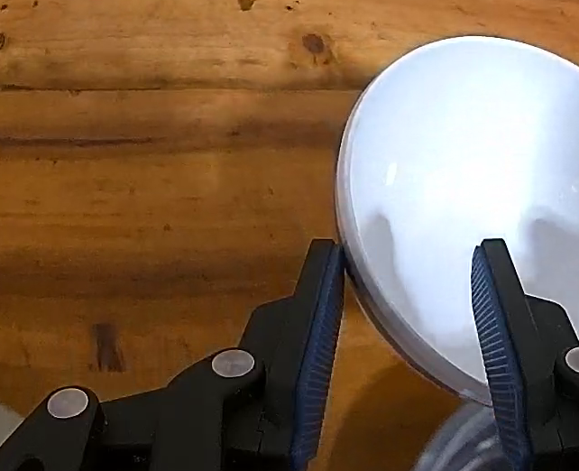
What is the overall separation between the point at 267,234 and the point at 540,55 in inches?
5.17

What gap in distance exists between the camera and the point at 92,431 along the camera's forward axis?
0.247 ft

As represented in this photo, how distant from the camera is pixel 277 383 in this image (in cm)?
8.4

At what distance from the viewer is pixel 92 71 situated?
0.839 feet

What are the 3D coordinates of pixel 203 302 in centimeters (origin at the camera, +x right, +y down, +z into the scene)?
(-3.4, 2.7, 21.8)

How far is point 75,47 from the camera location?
0.261 metres

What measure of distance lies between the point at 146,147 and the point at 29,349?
0.104m

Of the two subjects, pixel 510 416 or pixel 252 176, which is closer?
pixel 510 416

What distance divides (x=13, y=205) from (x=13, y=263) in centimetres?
2.7

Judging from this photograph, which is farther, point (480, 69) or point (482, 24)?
point (482, 24)

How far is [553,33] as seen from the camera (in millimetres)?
328

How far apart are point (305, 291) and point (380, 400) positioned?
0.402 feet

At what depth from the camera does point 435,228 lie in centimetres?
15.4

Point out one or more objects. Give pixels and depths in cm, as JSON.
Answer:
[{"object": "round wooden table", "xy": [45, 50], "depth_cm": 25.7}, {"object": "wide white bowl", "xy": [494, 179], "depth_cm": 16.5}]

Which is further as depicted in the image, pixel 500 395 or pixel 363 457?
pixel 363 457

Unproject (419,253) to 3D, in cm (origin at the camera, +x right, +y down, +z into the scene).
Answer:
(3.5, 0.5, 14.8)

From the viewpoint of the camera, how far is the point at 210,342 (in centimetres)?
21.2

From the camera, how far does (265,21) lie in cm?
28.9
